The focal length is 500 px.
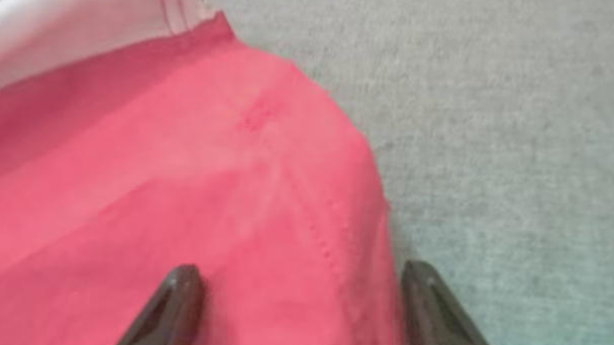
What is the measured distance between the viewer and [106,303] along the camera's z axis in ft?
0.334

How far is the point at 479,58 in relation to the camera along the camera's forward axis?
13.8cm

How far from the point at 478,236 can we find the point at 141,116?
0.299 feet

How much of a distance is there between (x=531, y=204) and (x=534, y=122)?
0.023 meters

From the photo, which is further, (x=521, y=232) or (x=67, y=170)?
(x=67, y=170)

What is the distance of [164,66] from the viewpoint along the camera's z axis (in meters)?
0.147

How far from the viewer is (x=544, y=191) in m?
0.106

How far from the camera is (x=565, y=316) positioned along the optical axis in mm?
90

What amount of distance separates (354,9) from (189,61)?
0.182ft

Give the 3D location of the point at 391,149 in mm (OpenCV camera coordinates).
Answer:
(20, -5, 119)

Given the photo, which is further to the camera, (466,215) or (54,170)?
(54,170)

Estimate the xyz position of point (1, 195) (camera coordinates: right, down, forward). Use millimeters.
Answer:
(-77, 6, 124)

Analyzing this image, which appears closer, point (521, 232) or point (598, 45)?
point (521, 232)

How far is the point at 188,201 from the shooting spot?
11.1 centimetres

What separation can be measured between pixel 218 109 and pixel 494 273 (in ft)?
0.256

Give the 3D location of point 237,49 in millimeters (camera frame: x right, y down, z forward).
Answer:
(-20, -35, 149)

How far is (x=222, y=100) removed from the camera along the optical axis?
13.4 centimetres

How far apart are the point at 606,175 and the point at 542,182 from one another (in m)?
0.013

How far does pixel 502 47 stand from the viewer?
0.462 ft

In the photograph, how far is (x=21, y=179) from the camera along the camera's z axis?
0.127 metres

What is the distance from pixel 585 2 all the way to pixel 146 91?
0.132 meters
